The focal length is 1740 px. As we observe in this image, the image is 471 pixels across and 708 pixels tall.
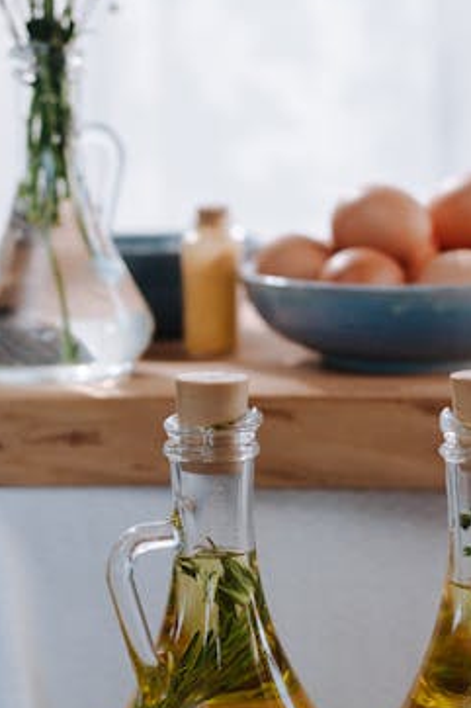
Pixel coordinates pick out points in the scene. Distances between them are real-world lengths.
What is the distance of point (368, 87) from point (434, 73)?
3.9 inches

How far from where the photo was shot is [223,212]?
1332 millimetres

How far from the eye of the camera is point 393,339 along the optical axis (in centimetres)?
117

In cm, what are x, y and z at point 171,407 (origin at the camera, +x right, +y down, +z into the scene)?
(-4, 3, 114)

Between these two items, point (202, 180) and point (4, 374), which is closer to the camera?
point (4, 374)

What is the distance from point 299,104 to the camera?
2524mm

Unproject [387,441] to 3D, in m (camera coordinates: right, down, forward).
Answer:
(0.10, 0.06, 1.12)

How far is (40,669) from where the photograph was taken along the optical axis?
1.17 m

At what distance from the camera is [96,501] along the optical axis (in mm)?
1167

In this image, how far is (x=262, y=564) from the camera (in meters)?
1.14

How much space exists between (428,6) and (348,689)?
1.54m

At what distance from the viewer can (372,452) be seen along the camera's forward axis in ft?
3.68

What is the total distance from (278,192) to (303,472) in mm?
1454

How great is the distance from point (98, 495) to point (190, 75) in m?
1.43

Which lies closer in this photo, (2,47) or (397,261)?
(397,261)

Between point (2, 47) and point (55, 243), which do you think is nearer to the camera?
point (55, 243)

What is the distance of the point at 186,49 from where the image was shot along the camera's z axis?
98.4 inches

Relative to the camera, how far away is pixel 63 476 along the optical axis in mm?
1163

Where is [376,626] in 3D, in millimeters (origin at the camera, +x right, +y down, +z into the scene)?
(91, 176, 1135)

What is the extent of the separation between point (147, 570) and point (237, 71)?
58.6 inches

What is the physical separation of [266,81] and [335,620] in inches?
58.7
